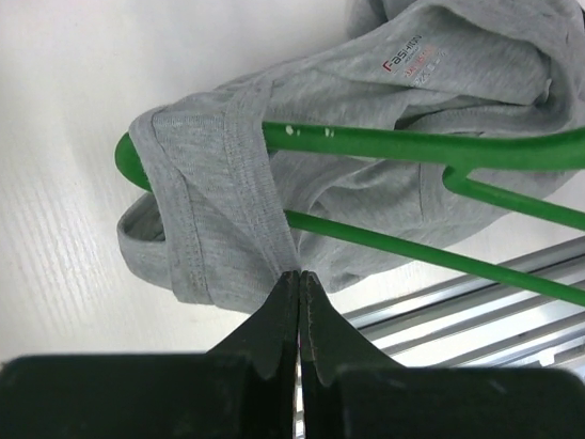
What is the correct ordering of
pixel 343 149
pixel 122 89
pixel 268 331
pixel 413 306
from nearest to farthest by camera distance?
pixel 268 331
pixel 343 149
pixel 122 89
pixel 413 306

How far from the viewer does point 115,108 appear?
0.269m

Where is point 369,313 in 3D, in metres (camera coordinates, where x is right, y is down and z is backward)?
(0.062, 0.075, -0.330)

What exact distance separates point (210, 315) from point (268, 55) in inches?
7.37

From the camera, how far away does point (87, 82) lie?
263 millimetres

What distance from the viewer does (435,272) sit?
333mm

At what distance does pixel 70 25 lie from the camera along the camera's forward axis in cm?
25.6

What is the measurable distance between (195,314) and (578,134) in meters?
0.256

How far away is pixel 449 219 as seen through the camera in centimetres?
27.6

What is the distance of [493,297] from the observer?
1.139 feet

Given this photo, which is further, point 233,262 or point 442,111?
point 442,111

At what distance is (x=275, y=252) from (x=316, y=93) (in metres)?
0.122

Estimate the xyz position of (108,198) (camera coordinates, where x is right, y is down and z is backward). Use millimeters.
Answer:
(-122, -14, -278)

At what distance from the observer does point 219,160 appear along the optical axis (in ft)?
0.492

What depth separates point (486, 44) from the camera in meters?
0.237

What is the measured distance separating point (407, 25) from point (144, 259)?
7.81 inches

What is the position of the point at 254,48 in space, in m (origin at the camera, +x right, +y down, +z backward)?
(-0.025, -0.113, -0.278)

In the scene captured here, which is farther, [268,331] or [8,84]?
[8,84]

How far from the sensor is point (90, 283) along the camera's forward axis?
285mm

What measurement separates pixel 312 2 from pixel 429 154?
0.621 feet

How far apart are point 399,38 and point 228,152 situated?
0.148m

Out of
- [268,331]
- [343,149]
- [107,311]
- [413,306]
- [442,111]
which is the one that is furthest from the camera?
[413,306]
